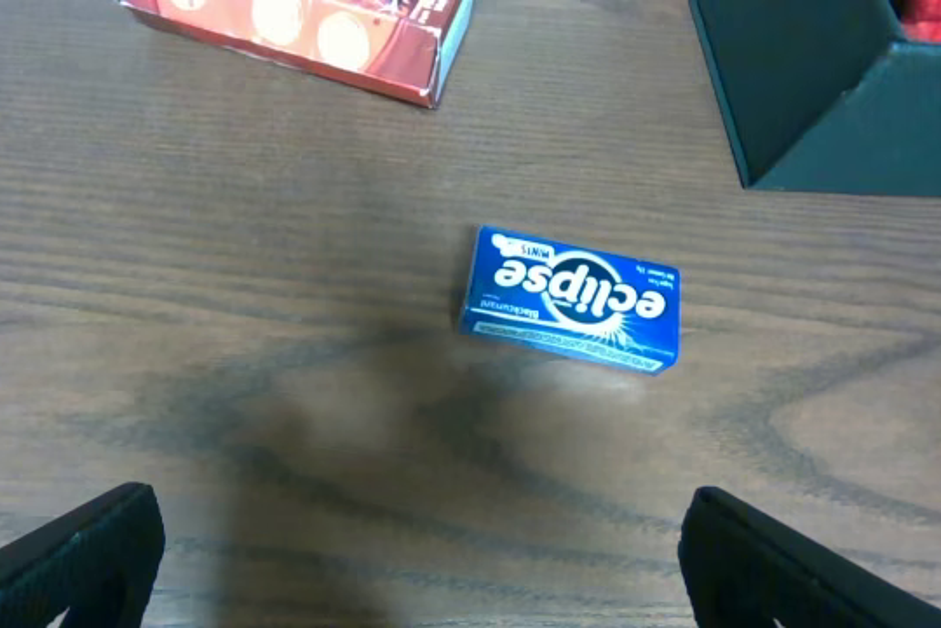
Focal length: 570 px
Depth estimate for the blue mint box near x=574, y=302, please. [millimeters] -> Roughly 198 millimeters.
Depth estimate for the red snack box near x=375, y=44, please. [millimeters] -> Roughly 227 millimeters.
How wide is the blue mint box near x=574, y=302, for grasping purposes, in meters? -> Approximately 0.039 meters.
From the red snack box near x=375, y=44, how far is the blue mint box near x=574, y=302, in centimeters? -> I'd say 13.0 centimeters.
